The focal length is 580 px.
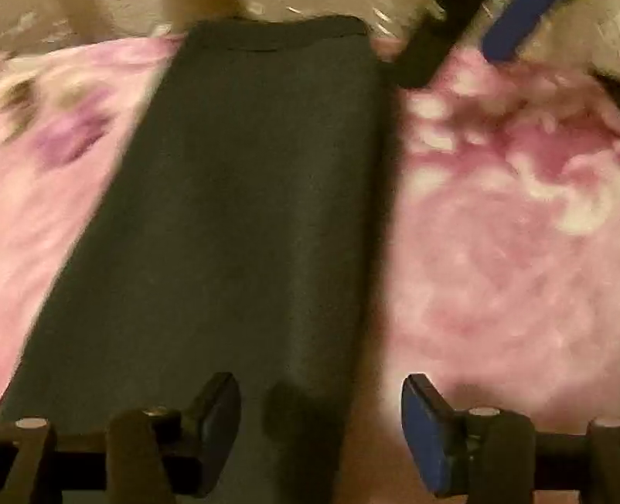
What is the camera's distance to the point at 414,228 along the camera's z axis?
0.696ft

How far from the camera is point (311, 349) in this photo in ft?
0.637

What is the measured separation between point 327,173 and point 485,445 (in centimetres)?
14.8

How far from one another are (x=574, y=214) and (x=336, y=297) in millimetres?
93

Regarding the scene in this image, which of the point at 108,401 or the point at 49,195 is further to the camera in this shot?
the point at 49,195

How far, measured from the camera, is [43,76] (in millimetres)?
347

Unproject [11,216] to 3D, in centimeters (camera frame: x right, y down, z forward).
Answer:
(-16.2, -1.9, 28.7)

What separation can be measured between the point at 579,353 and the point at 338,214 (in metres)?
0.099

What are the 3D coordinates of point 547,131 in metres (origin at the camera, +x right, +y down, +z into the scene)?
(0.097, -0.049, 0.220)

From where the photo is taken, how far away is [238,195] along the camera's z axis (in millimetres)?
234

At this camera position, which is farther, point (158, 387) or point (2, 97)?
point (2, 97)

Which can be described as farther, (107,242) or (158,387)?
(107,242)

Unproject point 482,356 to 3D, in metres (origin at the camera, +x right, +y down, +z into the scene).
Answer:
(0.056, 0.034, 0.182)

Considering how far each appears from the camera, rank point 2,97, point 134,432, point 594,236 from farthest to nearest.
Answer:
1. point 2,97
2. point 594,236
3. point 134,432

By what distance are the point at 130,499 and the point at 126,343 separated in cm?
14.9

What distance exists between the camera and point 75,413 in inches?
7.88

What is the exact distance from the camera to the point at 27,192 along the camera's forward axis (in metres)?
0.292

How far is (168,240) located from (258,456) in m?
0.099

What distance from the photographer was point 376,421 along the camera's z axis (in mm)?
181

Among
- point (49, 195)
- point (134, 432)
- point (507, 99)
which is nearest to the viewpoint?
point (134, 432)

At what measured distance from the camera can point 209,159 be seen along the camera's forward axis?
24.7 cm

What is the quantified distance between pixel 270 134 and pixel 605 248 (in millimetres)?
142

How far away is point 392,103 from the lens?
24.4 centimetres
